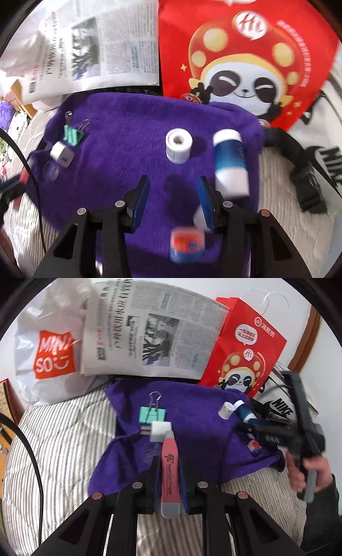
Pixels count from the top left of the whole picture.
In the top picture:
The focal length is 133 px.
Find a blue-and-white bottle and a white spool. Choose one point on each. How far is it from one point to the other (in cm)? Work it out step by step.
Blue-and-white bottle: at (229, 162), depth ≈ 12.4 cm
White spool: at (179, 145), depth ≈ 13.8 cm
Offset across the image ≈ 5.4 cm
Depth offset = 13.8 - 12.4 = 1.4 cm
Total distance = √(offset across the image² + depth offset²) = √(5.4² + 1.4²) = 5.6 cm
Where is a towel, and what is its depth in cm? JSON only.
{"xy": [120, 133], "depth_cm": 18.1}
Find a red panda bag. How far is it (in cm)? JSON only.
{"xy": [246, 53], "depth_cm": 10.0}
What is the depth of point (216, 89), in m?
0.150
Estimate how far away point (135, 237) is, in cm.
11.3
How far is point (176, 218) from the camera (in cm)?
12.6
